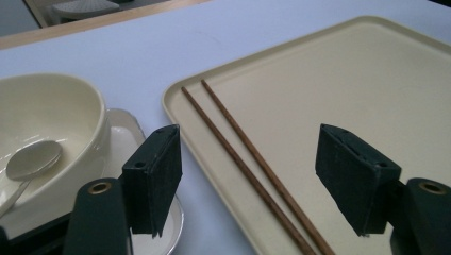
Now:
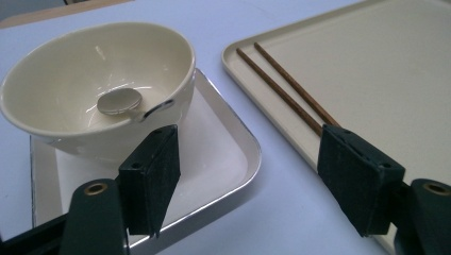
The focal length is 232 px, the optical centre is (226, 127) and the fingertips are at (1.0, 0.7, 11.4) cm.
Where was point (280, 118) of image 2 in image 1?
[216, 169]
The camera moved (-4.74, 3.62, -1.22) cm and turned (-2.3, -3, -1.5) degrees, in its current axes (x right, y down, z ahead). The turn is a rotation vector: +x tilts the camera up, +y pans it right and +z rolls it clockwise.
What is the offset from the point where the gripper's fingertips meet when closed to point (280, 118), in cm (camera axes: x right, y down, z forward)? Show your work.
In image 1: (216, 169)
Lens distortion: small
Without the rotation = (216, 169) rotated by (2.3, 3, 1.5) degrees = (227, 159)
Disparity in x = 227 − 280 = -53 px
Pixels from centre = 227 − 226 = 1 px
Depth = (focal length × move right − pixels from centre × move ahead) / disparity = (232 × (-4.74) − 1 × (-1.22)) / (-53) = (-1099.68 − (-1.22)) / (-53) = -1098.46 / (-53) = 20.7 cm
Right of the camera = (x − centre x) × depth / focal length = (280 − 226) × 20.7 / 232 = 4.8 cm
Down from the camera = (y − centre y) × depth / focal length = (118 − 127) × 20.7 / 232 = -0.8 cm
From the fingertips = (right, down, depth) − fingertips = (4.8, -0.8, 20.7) − (1.0, 0.7, 11.4) = (3.8, -1.5, 9.3) cm
Between the fingers? no
